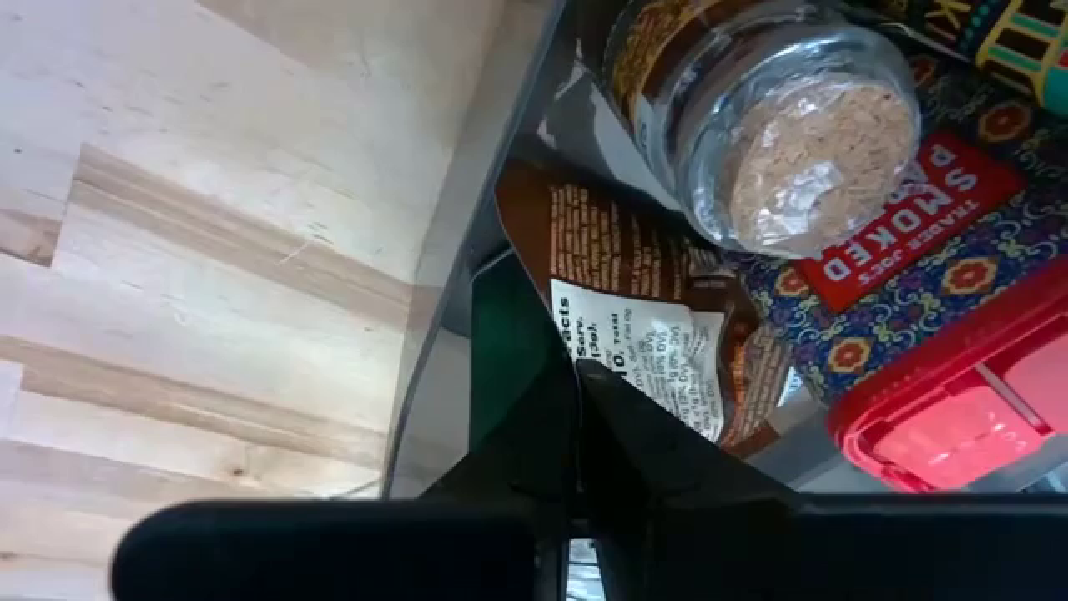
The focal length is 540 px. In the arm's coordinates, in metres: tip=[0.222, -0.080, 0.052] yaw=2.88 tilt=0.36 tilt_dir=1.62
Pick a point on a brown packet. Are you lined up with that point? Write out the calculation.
Brown packet: at (654, 311)
Going straight down, the gripper lands at: (572, 348)
Offset right in the picture ~ 0.021 m
Offset up in the picture ~ 0.000 m
Picture right, in the arm's axes = (cos(yaw), sin(yaw)) = (cos(2.88), sin(2.88)) = (-0.966, 0.259)
Picture up, in the arm's axes = (-sin(yaw), cos(yaw)) = (-0.259, -0.966)
Move = offset right * picture right + offset up * picture up = 0.021 * (-0.966, 0.259) + 0.000 * (-0.259, -0.966) = (-0.020, 0.005) m
New position = tip + move = (0.222, -0.080) + (-0.020, 0.005) = (0.202, -0.075) m
Distance to move = sqrt((-0.020)**2 + 0.005**2) = 0.021 m
Lined up (within 0.02 m)? 0.021 >= 0.02, so no
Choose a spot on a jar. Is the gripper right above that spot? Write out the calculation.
Jar: at (758, 90)
Going straight down, the gripper lands at: (572, 348)
Offset right in the picture ~ 0.021 m
Offset up in the picture ~ 0.058 m
Picture right, in the arm's axes = (cos(yaw), sin(yaw)) = (cos(2.88), sin(2.88)) = (-0.966, 0.259)
Picture up, in the arm's axes = (-sin(yaw), cos(yaw)) = (-0.259, -0.966)
Move = offset right * picture right + offset up * picture up = 0.021 * (-0.966, 0.259) + 0.058 * (-0.259, -0.966) = (-0.035, -0.051) m
New position = tip + move = (0.222, -0.080) + (-0.035, -0.051) = (0.187, -0.131) m
Distance to move = sqrt((-0.035)**2 + (-0.051)**2) = 0.062 m
Lined up (within 0.02 m)? 0.062 >= 0.02, so no
